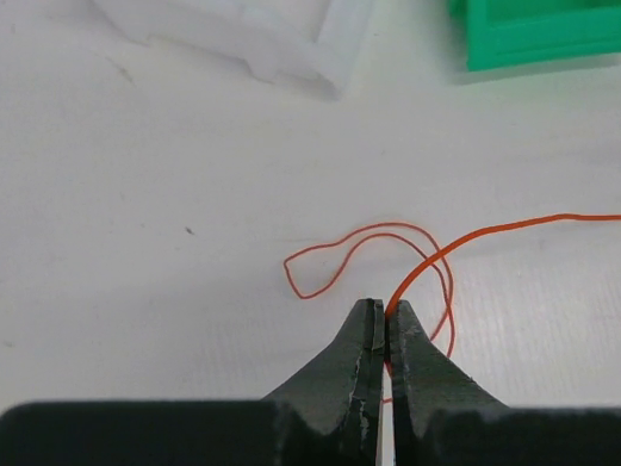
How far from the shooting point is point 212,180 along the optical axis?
35.3cm

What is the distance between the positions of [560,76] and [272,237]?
8.76 inches

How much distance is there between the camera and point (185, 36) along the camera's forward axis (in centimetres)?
35.1

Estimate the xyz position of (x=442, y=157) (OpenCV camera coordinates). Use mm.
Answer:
(87, -50, 334)

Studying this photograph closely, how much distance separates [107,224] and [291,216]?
118 mm

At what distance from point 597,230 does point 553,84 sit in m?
0.10

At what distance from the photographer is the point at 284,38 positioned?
0.29m

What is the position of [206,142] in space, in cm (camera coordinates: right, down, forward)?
(-6.6, -5.9, 35.8)

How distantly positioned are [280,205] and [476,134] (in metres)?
0.14

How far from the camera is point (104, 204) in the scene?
0.36m

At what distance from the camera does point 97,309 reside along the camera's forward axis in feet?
1.14

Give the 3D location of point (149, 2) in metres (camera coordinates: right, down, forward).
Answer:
(-0.089, -0.130, 0.312)

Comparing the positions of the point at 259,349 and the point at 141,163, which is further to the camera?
the point at 141,163

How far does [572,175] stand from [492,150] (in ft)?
0.18

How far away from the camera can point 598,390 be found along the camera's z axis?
297 mm

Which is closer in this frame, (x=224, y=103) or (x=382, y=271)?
(x=382, y=271)

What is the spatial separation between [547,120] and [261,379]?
0.25m

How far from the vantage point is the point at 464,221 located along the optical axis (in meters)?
0.33

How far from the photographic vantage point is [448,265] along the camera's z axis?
12.69 inches

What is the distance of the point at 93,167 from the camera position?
1.197ft
